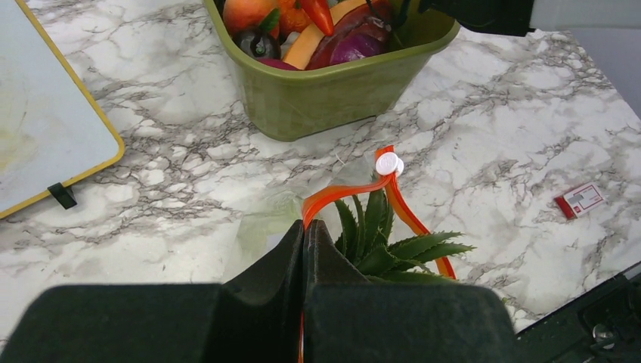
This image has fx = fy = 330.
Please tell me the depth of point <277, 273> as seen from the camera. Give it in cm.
8.4 centimetres
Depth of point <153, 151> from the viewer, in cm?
42.9 centimetres
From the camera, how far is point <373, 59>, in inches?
12.7 inches
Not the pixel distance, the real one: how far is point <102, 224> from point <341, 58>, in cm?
34.2 centimetres
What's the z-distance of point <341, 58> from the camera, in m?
0.368 metres
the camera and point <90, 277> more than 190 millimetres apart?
yes
